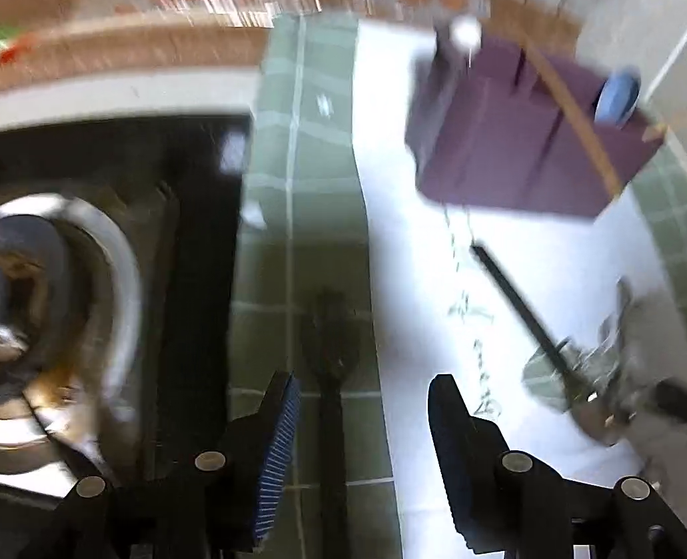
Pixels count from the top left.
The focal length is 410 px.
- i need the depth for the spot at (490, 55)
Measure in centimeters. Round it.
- 25 cm
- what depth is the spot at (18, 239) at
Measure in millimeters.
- 184 mm
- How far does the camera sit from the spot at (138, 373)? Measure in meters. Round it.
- 0.19 m
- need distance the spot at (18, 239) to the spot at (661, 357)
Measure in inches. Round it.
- 18 in
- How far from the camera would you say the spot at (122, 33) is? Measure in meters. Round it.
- 0.29 m
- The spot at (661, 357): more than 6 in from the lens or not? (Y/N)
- Y
